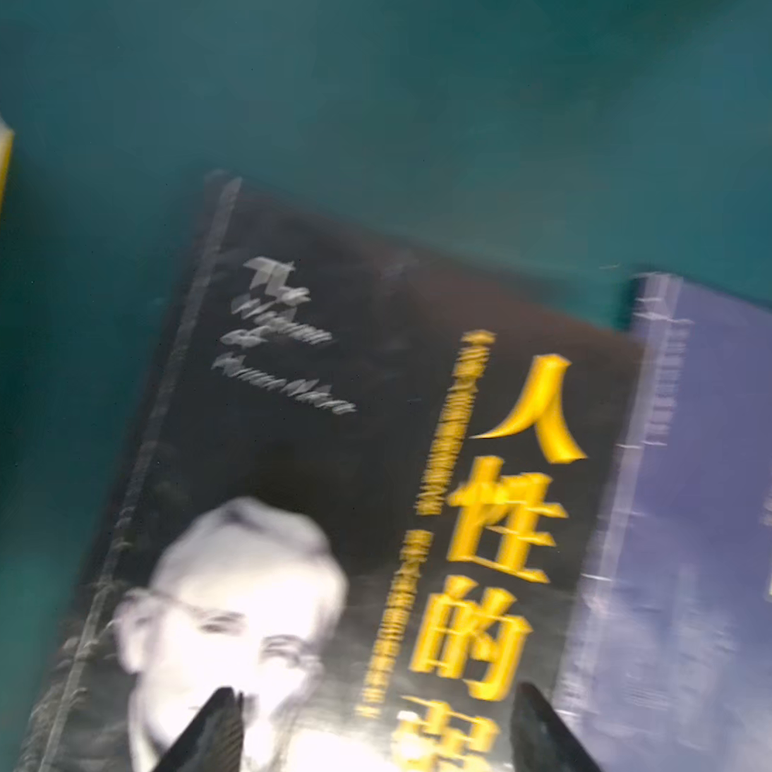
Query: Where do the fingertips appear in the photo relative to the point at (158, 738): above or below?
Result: Above.
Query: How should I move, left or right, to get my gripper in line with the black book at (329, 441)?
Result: Left.
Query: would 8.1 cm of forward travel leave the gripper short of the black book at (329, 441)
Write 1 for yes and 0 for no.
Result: 0
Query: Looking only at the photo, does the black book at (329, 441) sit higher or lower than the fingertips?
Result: Higher.
